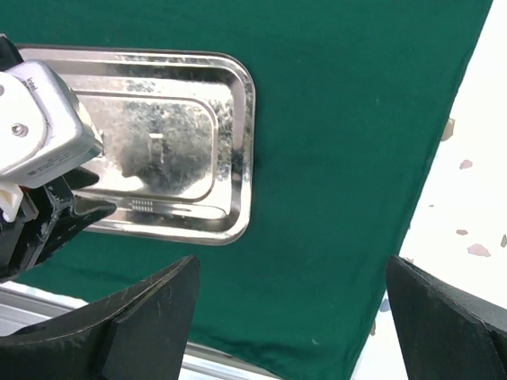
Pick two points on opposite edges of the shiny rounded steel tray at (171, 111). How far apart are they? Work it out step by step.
True size ≈ 16.6 cm
Edges: (131, 235), (138, 52)
Size in the image = √((138 - 131)² + (235 - 52)²) = 183 px
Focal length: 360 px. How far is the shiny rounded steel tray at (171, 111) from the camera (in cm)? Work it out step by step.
Distance = focal length × true size / size in the image = 360 × 16.6 / 183 = 32.7 cm
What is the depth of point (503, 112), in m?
0.28
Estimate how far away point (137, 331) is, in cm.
9.1
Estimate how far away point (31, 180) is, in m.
0.16
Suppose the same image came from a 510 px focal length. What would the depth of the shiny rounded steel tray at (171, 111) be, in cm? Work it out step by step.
Distance = focal length × true size / size in the image = 510 × 16.6 / 183 = 46.3 cm
